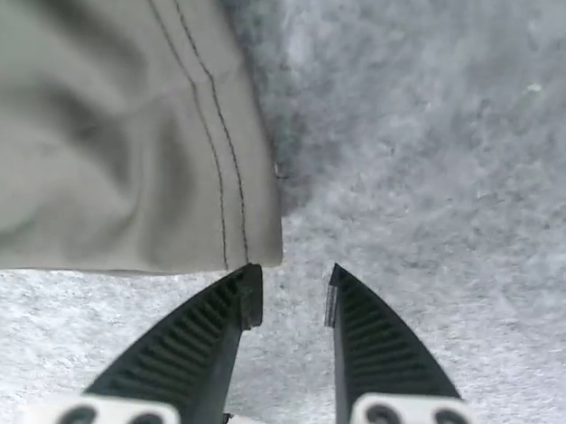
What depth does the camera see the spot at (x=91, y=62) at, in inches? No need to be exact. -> 5
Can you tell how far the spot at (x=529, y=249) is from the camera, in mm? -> 150
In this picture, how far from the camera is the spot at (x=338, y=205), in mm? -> 146
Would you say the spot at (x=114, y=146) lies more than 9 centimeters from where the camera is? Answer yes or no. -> Yes.
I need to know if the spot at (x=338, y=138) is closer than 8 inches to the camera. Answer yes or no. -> Yes.
